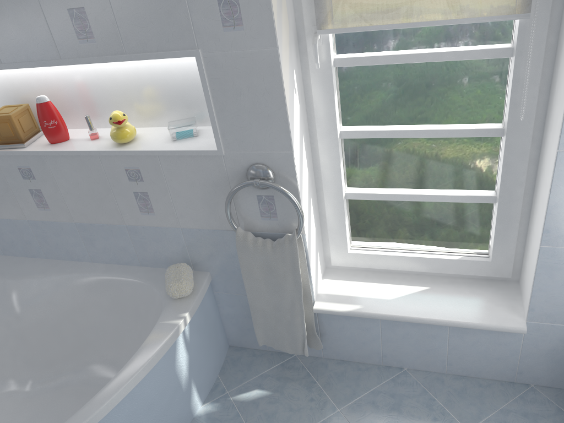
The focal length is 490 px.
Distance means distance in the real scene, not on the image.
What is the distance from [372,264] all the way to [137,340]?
1048 millimetres

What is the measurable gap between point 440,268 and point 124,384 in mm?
1226

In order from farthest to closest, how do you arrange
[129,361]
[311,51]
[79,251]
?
[79,251], [129,361], [311,51]

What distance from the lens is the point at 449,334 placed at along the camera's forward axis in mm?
1842

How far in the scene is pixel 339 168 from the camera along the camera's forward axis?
5.86 feet

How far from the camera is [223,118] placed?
5.19 ft

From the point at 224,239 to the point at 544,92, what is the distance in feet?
3.89

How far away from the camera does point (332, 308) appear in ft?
6.21

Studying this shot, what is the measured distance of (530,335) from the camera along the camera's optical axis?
1738mm

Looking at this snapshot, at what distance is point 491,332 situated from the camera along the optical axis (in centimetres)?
178

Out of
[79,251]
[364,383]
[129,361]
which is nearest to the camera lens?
[129,361]

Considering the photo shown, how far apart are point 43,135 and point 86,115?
294 mm

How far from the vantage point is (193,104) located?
1.81m

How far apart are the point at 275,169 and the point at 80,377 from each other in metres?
1.36

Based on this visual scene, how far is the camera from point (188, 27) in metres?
1.44

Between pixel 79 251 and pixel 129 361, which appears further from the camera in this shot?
pixel 79 251

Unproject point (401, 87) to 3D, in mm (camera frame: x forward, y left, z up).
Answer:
(1572, -385, 400)

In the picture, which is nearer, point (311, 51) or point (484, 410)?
point (311, 51)

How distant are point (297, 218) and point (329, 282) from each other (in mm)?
421

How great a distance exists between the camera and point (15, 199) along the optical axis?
209 cm

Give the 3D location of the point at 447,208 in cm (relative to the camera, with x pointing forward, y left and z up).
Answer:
(177, -60, 1)

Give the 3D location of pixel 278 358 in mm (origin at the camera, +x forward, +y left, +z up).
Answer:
(2153, 16, -647)

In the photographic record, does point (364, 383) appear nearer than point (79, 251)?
Yes
